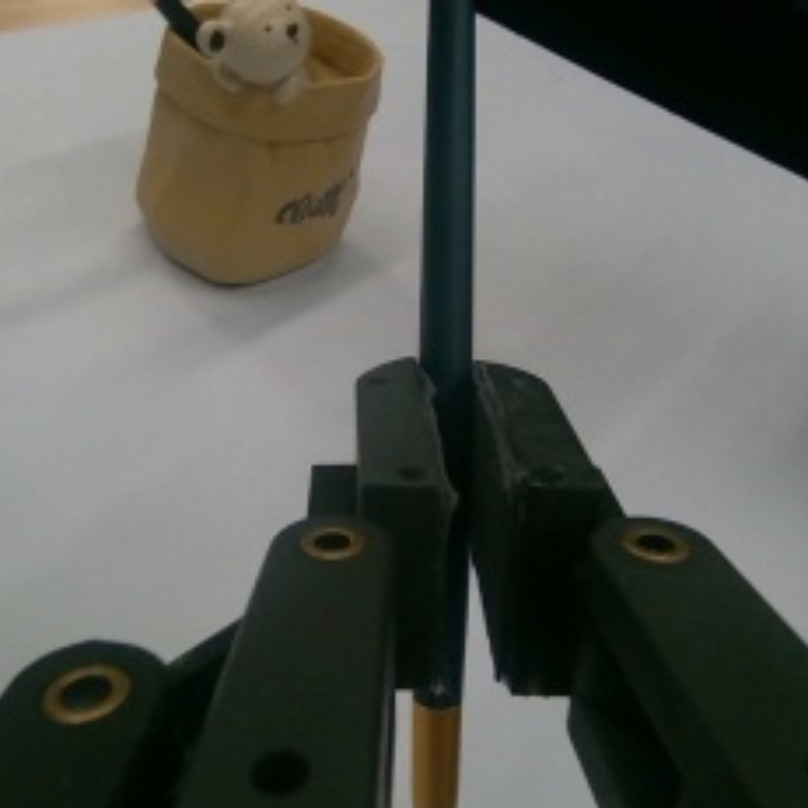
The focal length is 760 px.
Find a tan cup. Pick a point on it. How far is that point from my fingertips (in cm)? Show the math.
Where the fingertips would meet: pixel (438, 433), depth ≈ 11.2 cm
Tan cup: pixel (257, 162), depth ≈ 25.1 cm
Forward = object depth - fingertip depth = 25.1 - 11.2 = 13.9 cm
Right of the fingertips ≈ -4.8 cm
Down from the fingertips ≈ -8.7 cm
Total distance = sqrt(forward^2 + right^2 + down^2) = sqrt(13.9^2 + (-4.8)^2 + (-8.7)^2) = 17.1 cm
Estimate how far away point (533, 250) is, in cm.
35.2
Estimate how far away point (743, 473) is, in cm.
28.1
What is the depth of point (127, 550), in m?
0.204
